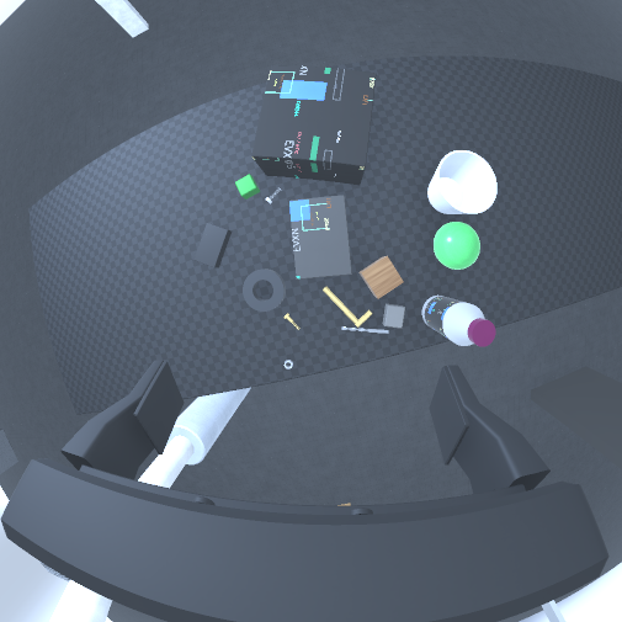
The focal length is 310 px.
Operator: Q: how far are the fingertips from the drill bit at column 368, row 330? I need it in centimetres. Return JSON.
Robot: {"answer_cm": 36.7}
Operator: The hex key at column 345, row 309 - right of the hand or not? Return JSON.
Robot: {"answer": true}
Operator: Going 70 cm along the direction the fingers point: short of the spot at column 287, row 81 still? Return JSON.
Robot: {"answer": false}
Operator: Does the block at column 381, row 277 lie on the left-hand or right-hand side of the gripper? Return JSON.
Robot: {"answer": "right"}
